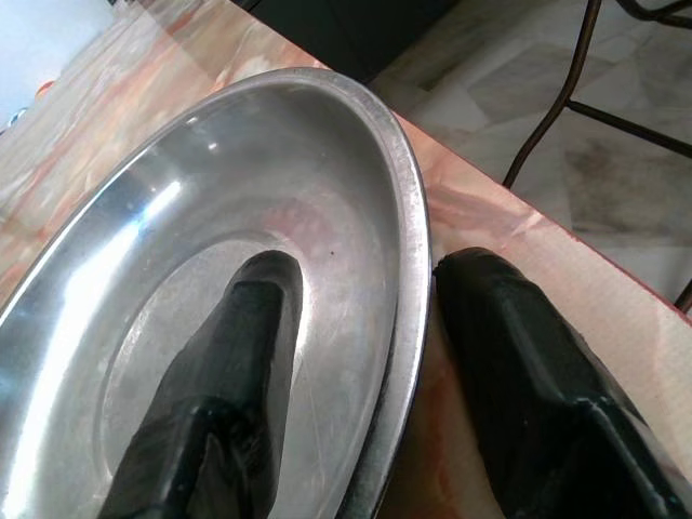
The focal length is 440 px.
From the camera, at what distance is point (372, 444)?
0.219 feet

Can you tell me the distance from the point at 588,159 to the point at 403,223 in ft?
3.155

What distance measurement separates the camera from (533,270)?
0.098 meters

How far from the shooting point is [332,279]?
0.437 feet

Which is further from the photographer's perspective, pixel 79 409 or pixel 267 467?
pixel 79 409

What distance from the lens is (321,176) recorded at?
15.0cm

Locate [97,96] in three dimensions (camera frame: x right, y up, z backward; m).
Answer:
(-0.274, 0.174, -0.479)

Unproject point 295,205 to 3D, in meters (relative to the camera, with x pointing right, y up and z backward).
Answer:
(-0.018, 0.018, -0.159)

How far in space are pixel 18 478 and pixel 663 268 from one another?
2.996 ft

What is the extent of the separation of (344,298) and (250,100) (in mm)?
86

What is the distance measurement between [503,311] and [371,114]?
0.064 metres

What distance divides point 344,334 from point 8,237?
388mm

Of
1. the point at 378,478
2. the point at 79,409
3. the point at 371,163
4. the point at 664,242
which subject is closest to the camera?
the point at 378,478

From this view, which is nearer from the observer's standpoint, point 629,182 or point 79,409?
point 79,409

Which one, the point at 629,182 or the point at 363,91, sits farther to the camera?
the point at 629,182

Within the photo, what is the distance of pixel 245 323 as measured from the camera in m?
0.067

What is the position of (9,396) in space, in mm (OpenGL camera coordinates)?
(-131, -55, -169)

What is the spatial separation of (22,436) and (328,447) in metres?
0.133

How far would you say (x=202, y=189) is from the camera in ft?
0.622

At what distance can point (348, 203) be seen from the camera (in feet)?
0.453

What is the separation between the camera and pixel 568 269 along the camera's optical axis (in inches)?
3.71

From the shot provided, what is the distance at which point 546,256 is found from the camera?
0.099m

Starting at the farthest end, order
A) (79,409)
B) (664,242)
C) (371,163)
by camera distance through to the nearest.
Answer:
(664,242) → (79,409) → (371,163)
